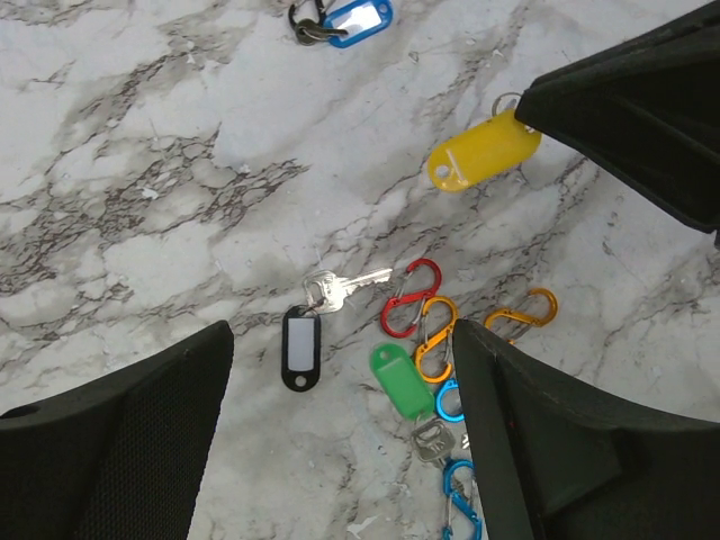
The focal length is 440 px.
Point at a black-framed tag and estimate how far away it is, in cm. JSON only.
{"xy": [300, 321], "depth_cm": 25.1}
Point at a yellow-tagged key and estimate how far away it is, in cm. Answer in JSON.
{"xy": [501, 143], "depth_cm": 17.7}
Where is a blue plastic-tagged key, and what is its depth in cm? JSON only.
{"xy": [363, 17], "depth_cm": 28.1}
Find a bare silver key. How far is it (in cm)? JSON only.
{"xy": [333, 289], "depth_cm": 25.9}
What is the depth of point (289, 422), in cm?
24.7
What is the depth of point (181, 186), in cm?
25.4
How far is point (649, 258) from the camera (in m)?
0.29
